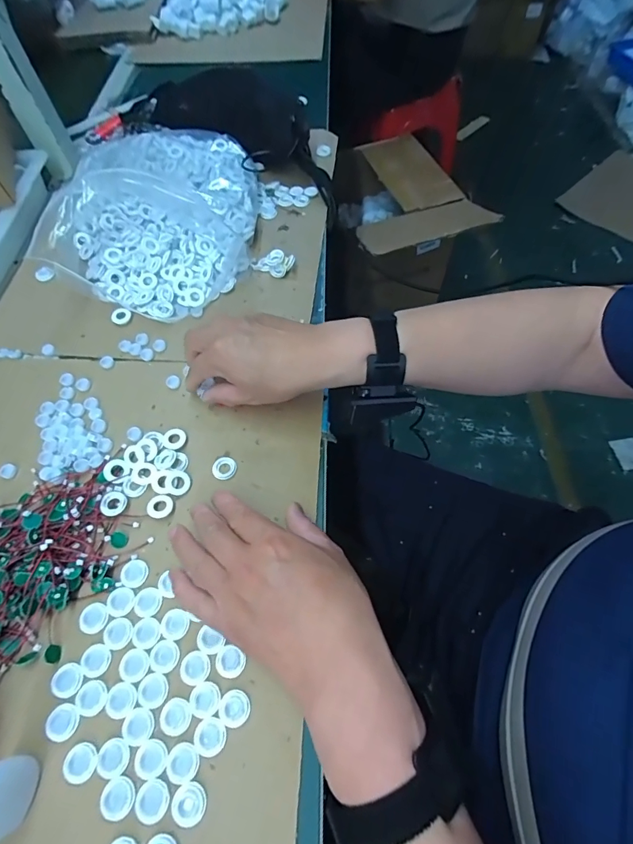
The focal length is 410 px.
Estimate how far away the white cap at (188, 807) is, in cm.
28.3
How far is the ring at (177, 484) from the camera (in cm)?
39.6
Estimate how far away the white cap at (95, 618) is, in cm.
34.3
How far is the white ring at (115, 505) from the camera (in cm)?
38.7
